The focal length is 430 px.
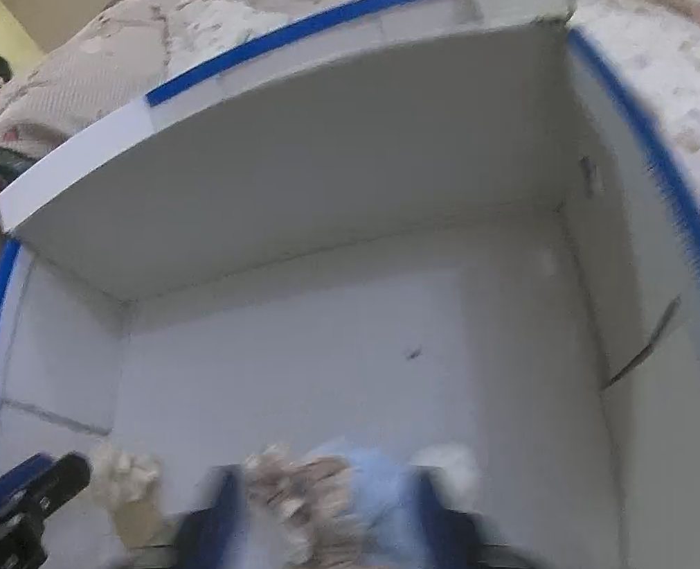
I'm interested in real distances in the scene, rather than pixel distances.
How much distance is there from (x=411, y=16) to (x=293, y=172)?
0.241 m

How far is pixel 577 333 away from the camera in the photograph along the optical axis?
7.58 inches

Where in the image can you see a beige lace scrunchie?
(326, 513)

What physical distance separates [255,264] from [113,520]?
0.647 ft

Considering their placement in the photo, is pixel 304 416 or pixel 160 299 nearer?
pixel 304 416

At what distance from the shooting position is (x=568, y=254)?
0.213m

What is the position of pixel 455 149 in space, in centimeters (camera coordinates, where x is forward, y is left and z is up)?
(19.9, -5.2, 6.8)

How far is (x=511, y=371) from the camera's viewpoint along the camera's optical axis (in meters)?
0.195

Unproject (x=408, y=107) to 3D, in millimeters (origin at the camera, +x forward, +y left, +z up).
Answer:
(180, -26, 80)

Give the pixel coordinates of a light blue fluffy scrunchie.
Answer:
(382, 484)

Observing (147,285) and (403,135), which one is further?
(147,285)

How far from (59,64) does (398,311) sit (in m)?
0.708

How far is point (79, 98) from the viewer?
50.1cm

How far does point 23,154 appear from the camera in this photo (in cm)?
42.8

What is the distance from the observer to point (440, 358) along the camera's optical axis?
0.211 metres

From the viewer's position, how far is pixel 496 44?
5.83 inches

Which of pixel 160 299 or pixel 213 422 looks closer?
pixel 213 422

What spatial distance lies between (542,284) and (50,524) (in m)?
0.330

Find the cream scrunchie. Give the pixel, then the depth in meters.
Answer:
(125, 471), 0.224 meters

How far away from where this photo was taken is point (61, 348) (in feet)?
0.804
